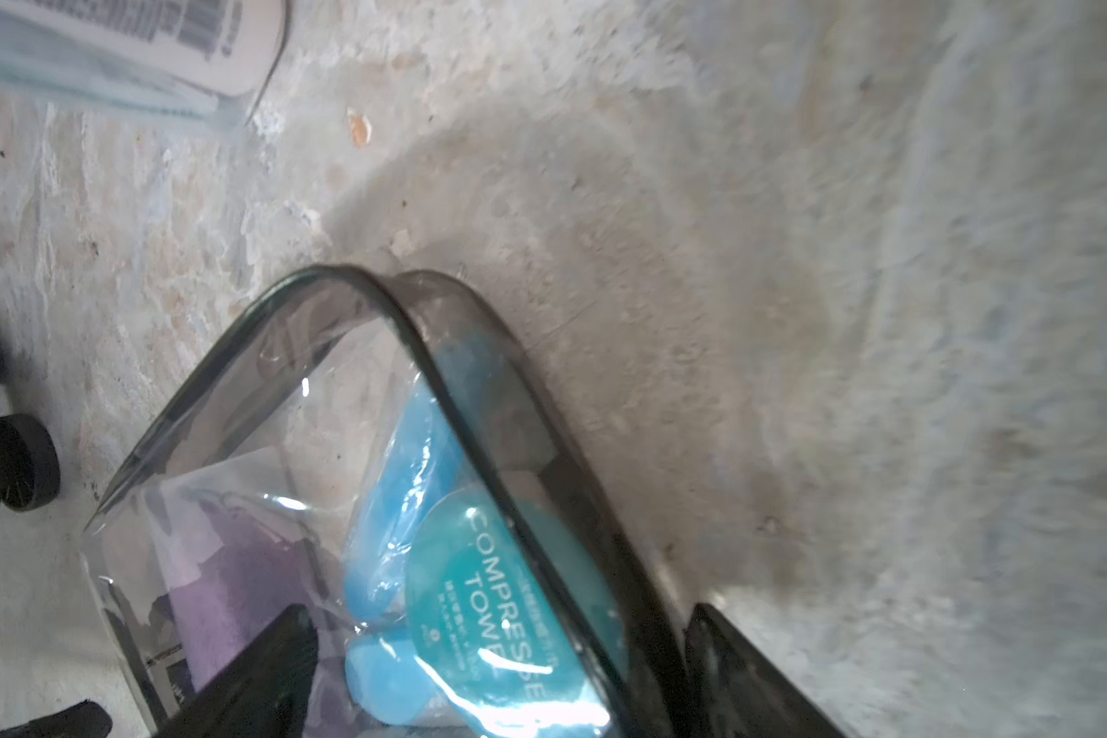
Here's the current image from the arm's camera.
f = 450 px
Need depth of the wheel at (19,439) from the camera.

Its depth is about 27.0 centimetres.

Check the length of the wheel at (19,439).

That's around 5.5 centimetres.

